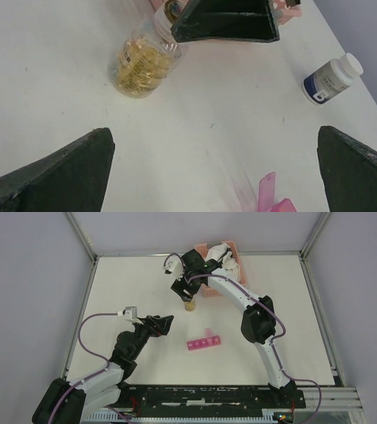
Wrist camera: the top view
[INFO] true length of the white-capped dark bottle located at (330, 79) (cm): 9.5
[INFO] the jar located at (144, 63) or the white-capped dark bottle located at (330, 79) farther away: white-capped dark bottle
[INFO] the white-capped dark bottle located at (330, 79) width across (cm): 4.9
[INFO] real distance the white-capped dark bottle located at (330, 79) to the jar located at (144, 63) (cm): 32.8
